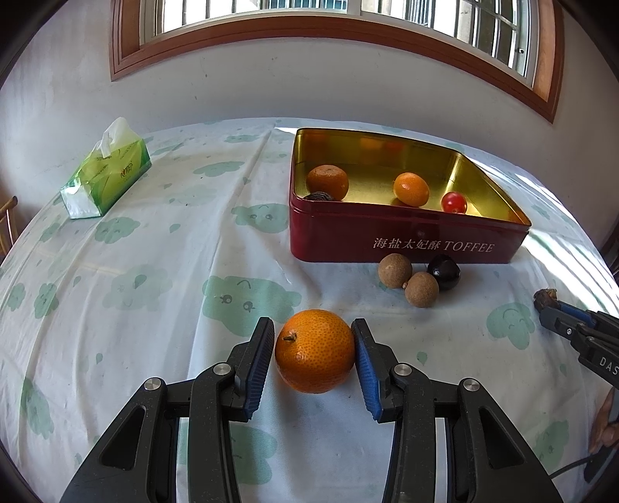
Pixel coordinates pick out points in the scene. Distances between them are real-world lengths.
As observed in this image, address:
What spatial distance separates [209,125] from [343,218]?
463 millimetres

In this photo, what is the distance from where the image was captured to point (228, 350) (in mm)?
125

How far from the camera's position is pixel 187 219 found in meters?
0.20

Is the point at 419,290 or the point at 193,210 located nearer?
the point at 419,290

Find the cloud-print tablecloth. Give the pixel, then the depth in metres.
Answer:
[154, 240], 0.185 metres

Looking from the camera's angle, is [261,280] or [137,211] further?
[137,211]

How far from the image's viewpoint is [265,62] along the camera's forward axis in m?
0.45

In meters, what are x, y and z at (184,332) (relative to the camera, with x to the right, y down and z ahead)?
(-0.078, 0.044, 0.129)

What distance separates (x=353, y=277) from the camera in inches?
6.61

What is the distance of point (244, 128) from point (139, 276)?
37.3 centimetres

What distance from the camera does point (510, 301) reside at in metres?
0.15

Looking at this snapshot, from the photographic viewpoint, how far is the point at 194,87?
48.0 centimetres

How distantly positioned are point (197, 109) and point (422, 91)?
63.8cm

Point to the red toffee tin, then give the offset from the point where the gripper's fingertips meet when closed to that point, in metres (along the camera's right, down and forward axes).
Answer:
(406,236), offset (0.068, -0.053, 0.028)

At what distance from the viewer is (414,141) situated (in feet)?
0.87

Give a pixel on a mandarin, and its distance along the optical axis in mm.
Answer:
[315, 350], 94 mm

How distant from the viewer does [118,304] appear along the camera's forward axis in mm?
136

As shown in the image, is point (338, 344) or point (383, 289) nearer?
point (338, 344)

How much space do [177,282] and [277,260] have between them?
0.08 metres

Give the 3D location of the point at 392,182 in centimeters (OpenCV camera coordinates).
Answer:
(10.2, -9.9, 27.2)
